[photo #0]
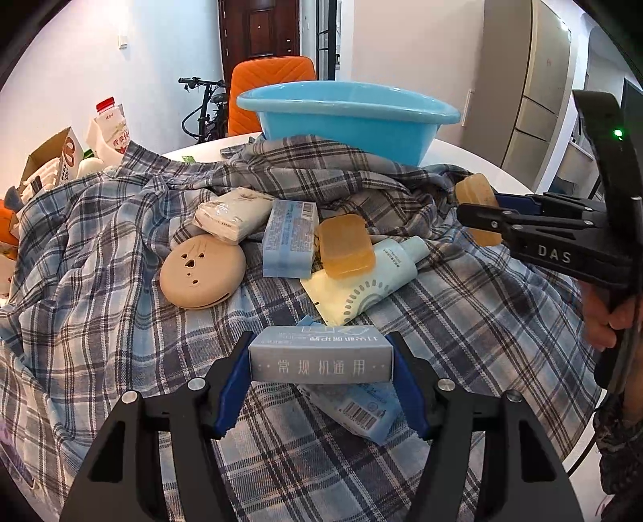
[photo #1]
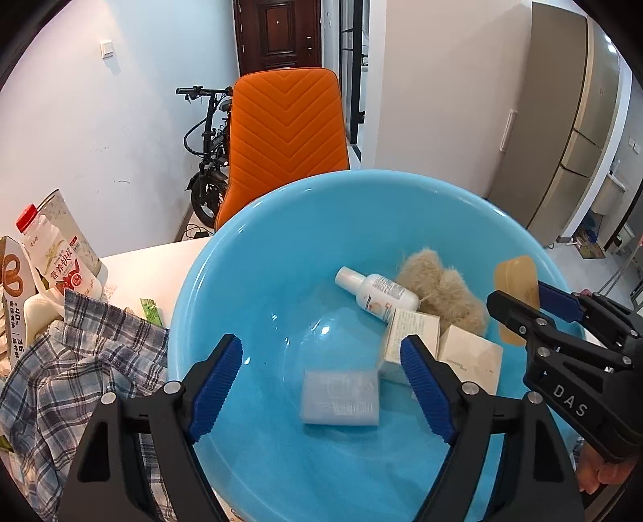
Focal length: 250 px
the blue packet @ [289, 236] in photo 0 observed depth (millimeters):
206
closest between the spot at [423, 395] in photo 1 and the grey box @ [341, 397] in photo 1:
spot at [423, 395] in photo 1
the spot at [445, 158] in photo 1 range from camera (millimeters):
1323
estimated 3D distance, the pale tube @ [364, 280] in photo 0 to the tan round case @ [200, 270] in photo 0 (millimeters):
137
